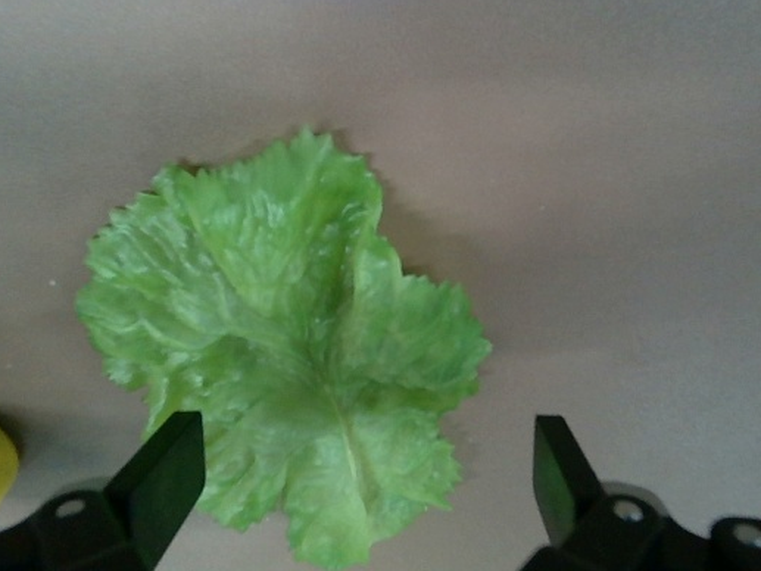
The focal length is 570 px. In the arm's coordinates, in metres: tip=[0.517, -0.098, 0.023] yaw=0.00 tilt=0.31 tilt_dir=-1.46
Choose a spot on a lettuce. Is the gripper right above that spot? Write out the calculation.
Lettuce: at (249, 298)
Spot straight below the gripper: (374, 391)
Error right in the image ~ -0.034 m
Error up in the image ~ 0.037 m
Image right, in the arm's axes = (cos(yaw), sin(yaw)) = (cos(0.00), sin(0.00)) = (1.000, 0.000)
Image up, in the arm's axes = (-sin(yaw), cos(yaw)) = (0.000, 1.000)
Move = error right * image right + error up * image up = -0.034 * (1.000, 0.000) + 0.037 * (0.000, 1.000) = (-0.034, 0.037) m
New position = tip + move = (0.517, -0.098) + (-0.034, 0.037) = (0.483, -0.061) m
Length of the move = sqrt((-0.034)**2 + 0.037**2) = 0.050 m
Lined up (within 0.02 m)? 0.050 >= 0.02, so no
